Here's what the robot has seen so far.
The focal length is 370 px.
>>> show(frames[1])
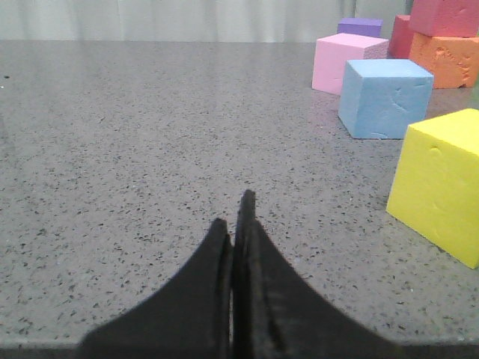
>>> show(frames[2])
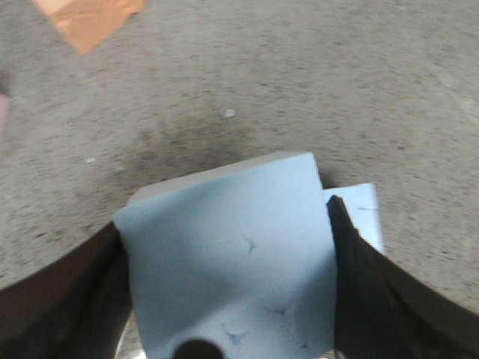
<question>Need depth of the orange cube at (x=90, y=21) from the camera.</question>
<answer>25.5 centimetres</answer>
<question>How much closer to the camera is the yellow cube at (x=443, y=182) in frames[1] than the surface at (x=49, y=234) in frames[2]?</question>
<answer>5.9 centimetres</answer>
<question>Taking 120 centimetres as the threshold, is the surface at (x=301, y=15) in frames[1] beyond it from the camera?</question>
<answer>No</answer>
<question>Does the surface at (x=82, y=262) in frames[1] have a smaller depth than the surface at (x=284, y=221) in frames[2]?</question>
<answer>No</answer>
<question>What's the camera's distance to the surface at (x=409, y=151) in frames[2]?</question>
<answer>28.7 centimetres</answer>
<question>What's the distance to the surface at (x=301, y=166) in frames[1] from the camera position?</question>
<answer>29.4 centimetres</answer>
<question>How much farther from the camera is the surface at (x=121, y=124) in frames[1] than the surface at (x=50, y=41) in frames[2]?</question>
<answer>8.4 centimetres</answer>
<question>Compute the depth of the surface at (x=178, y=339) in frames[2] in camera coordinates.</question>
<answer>9.9 centimetres</answer>
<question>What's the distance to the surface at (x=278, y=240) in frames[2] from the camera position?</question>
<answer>10.0 centimetres</answer>
